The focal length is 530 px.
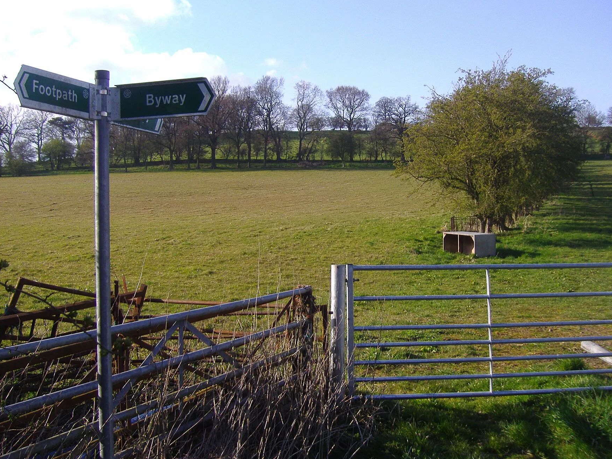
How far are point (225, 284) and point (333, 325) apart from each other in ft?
31.5

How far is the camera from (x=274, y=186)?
5094 cm

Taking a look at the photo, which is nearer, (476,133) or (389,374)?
(389,374)

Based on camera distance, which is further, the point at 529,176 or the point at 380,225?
the point at 380,225

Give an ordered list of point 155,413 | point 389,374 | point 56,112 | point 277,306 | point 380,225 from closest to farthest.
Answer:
point 56,112
point 155,413
point 277,306
point 389,374
point 380,225

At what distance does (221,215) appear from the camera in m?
31.2

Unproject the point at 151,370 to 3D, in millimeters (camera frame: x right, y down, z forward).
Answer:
(-1034, 945, 3550)

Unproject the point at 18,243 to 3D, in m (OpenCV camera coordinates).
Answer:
(-11.57, 0.57, 21.36)

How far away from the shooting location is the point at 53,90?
257 cm

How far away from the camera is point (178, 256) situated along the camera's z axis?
18485 mm

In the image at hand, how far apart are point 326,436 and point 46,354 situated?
206cm

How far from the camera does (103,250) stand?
2597mm

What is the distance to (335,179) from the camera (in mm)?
58036

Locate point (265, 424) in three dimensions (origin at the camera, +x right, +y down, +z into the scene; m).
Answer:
(-0.27, 1.32, 3.58)

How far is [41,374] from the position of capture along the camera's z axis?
474 centimetres

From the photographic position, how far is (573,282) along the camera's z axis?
1352 cm

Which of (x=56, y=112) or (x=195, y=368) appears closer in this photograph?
(x=56, y=112)

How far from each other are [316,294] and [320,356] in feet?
22.5

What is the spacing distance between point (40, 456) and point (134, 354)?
3403 mm

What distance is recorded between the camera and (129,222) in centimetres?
2813

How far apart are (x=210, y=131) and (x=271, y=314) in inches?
2685

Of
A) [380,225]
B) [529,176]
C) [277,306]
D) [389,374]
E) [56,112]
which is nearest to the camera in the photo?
[56,112]

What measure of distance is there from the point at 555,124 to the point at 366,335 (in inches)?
847
